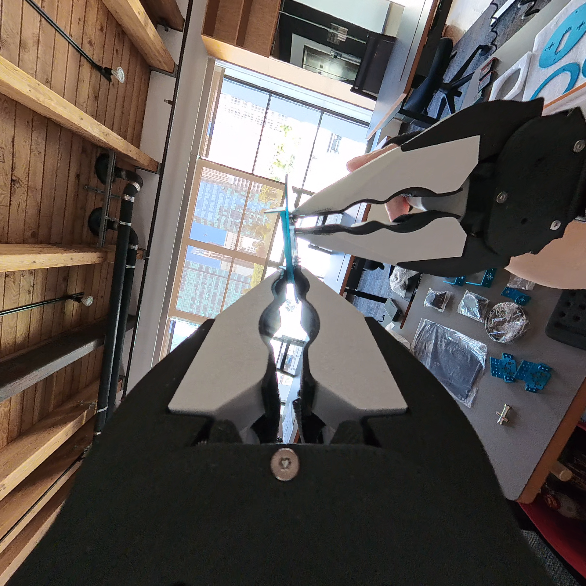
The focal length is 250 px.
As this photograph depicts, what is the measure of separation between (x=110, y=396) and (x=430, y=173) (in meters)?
4.301

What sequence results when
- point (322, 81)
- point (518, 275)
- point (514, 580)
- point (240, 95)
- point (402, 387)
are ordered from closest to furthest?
point (514, 580) < point (402, 387) < point (518, 275) < point (322, 81) < point (240, 95)

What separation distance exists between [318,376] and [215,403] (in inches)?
1.17

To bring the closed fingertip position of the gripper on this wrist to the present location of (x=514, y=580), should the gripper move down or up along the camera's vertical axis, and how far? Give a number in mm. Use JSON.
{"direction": "down", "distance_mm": 58}

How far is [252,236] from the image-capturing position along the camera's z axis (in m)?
3.939

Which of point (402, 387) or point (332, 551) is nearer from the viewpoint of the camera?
point (332, 551)

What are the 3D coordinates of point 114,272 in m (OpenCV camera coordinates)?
(-2.075, -0.240, 2.865)

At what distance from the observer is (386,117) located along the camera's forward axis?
1876 mm

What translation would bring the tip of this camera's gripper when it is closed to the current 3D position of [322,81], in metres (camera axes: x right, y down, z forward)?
(0.370, -2.615, 2.901)

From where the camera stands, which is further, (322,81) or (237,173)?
(237,173)

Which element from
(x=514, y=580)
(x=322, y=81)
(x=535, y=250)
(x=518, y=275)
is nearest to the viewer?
(x=514, y=580)

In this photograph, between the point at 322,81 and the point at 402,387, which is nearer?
the point at 402,387

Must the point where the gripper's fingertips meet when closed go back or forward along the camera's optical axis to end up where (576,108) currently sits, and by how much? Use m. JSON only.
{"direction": "back", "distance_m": 0.030}

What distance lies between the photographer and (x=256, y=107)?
3.599 metres

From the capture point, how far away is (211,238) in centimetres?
390.2

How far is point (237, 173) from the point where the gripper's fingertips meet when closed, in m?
4.092

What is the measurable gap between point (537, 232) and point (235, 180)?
412.0cm

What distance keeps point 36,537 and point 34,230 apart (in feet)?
11.584

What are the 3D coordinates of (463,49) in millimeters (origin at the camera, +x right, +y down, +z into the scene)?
(1703, -2429, 2457)

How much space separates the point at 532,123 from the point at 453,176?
40 mm

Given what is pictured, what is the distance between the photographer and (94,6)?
7.356ft

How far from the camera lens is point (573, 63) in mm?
581

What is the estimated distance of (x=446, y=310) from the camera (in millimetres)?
786

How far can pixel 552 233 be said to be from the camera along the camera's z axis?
0.147m

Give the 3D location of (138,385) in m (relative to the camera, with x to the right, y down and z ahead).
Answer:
(-0.044, 0.027, 0.071)

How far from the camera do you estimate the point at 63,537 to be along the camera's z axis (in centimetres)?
4.4
